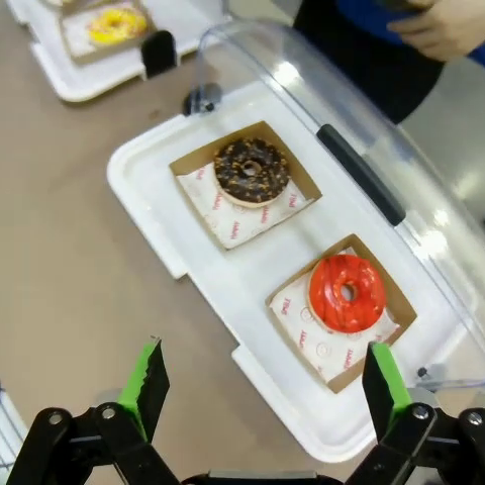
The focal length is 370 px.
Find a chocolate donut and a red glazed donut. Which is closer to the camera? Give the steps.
Chocolate donut: at (251, 169), depth ≈ 45.1 cm
Red glazed donut: at (348, 315), depth ≈ 38.9 cm
Depths: 38.9 < 45.1
Closer to the camera: red glazed donut
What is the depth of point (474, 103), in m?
1.953
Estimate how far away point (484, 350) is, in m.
0.256
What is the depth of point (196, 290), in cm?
41.1
